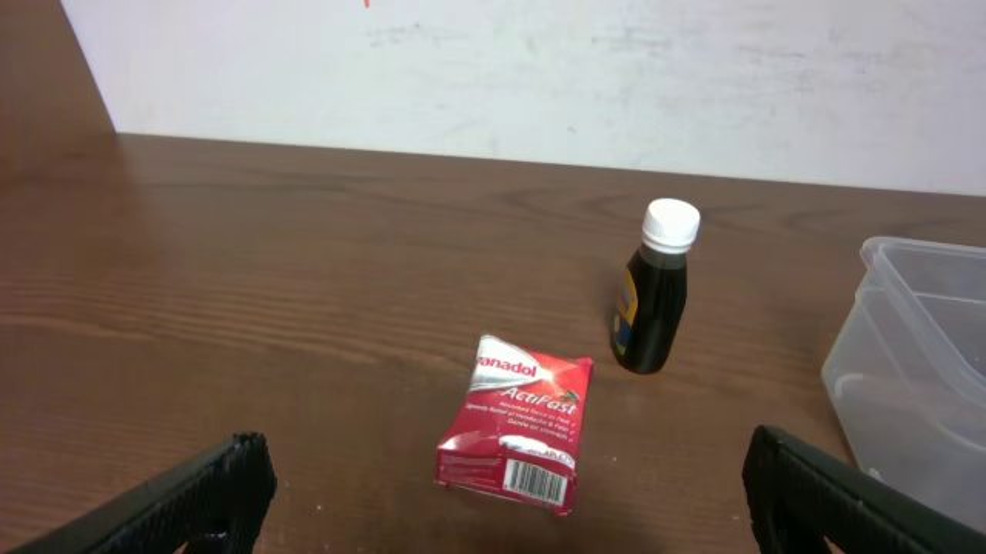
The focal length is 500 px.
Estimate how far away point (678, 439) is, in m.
0.290
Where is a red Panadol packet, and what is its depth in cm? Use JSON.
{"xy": [509, 448], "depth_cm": 24.1}
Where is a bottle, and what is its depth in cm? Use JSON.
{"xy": [655, 282], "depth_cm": 28.7}
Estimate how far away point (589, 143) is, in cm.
56.6
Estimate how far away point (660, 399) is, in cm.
31.4
